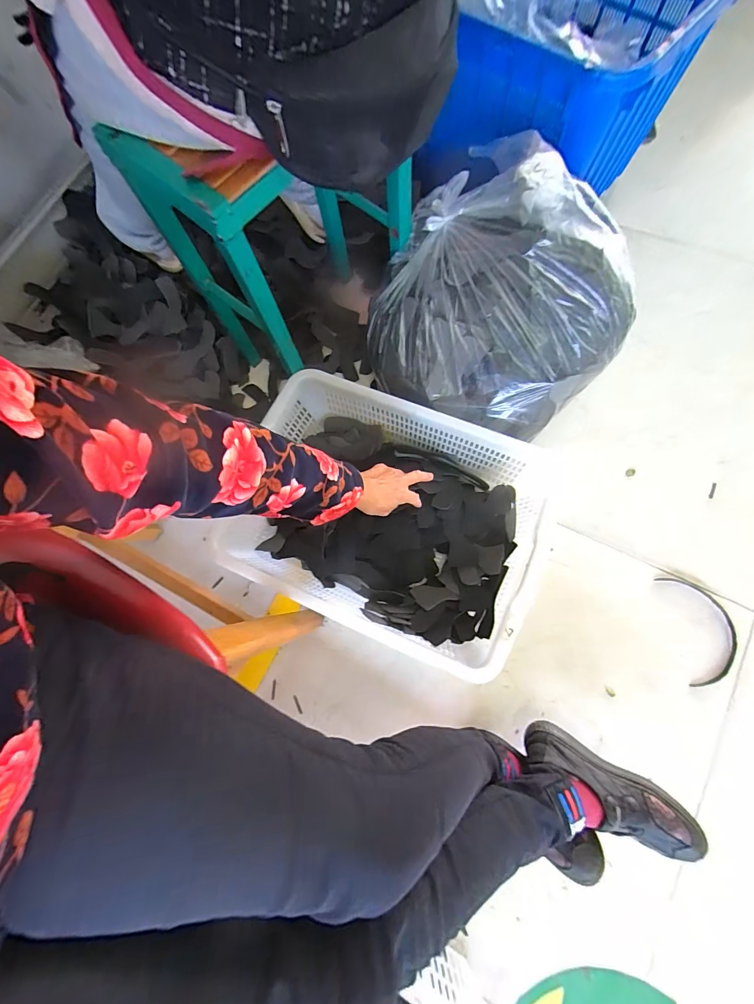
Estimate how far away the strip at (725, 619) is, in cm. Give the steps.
Opposite edges: (670, 574), (708, 686)
Real span ~ 22.5 cm
Apparent span = sqrt((708 - 670)**2 + (686 - 574)**2) = 118 px
Focal length ~ 370 px
Distance from the camera = focal length * real span / apparent span = 370 * 22.5 / 118 = 70.6 cm
